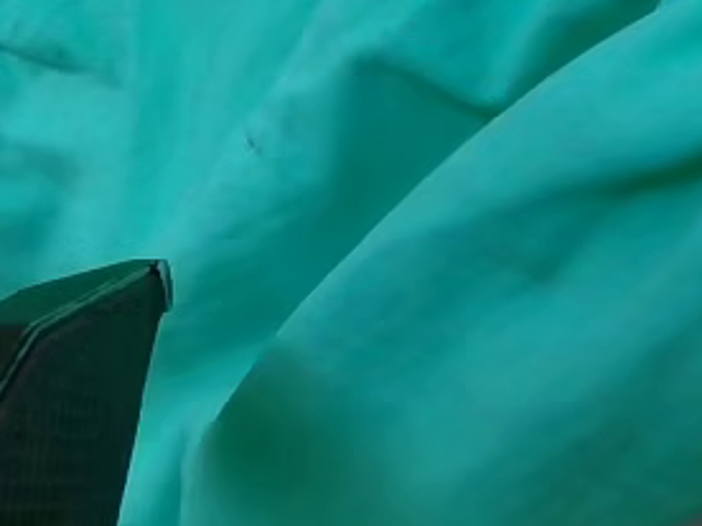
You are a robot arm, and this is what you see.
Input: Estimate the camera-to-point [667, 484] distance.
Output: 8.0cm
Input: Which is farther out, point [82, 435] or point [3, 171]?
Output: Point [3, 171]
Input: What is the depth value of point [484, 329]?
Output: 8.8cm
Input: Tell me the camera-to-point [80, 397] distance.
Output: 8.2cm
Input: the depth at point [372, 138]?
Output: 10.6cm
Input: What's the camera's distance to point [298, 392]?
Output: 10.0cm
